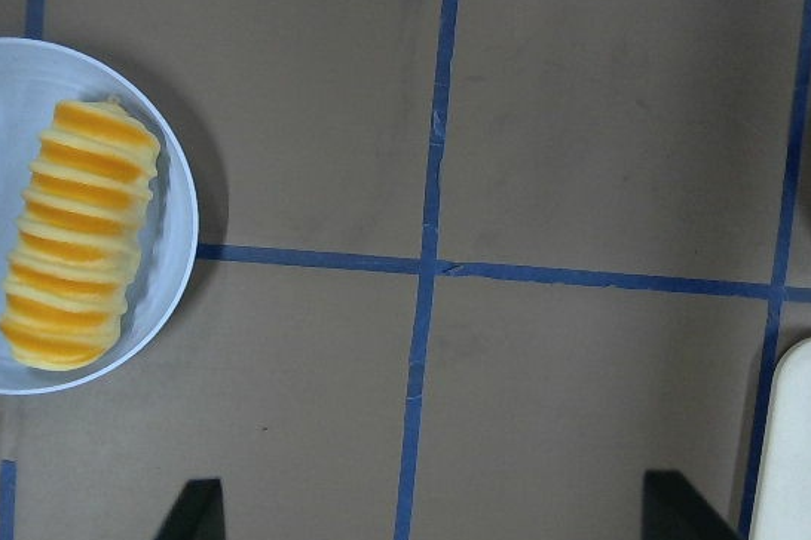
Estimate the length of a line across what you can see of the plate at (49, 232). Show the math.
True size ≈ 19.9 cm
Opposite edges: (49, 43), (49, 390)
Size in the image = 390 − 43 = 347 px
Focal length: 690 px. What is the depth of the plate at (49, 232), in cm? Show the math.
Depth = focal length × true size / size in the image = 690 × 19.9 / 347 = 39.6 cm
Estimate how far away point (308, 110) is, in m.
0.423
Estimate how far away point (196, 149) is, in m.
0.421
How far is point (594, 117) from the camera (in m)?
0.441
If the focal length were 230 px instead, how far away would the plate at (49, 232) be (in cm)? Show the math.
Depth = focal length × true size / size in the image = 230 × 19.9 / 347 = 13.2 cm
